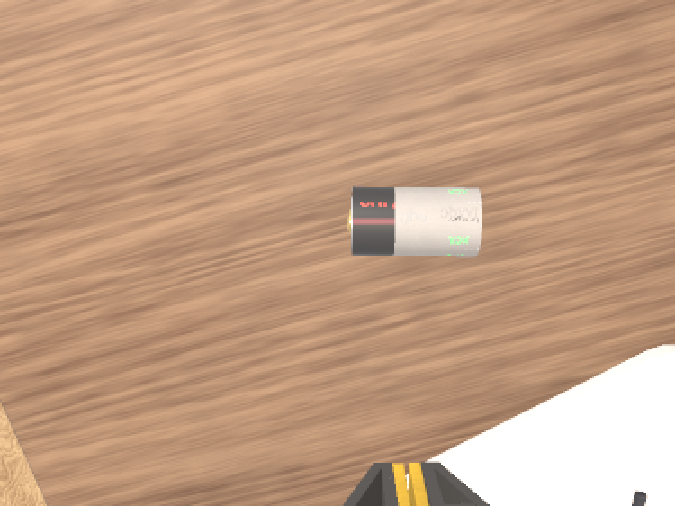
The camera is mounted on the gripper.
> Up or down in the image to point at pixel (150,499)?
It's down.
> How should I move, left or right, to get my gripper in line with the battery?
Going by the photo, right.
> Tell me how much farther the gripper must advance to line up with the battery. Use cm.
20.4 cm or so.
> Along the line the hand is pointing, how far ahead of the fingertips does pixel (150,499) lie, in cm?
That'd be 24.4 cm.
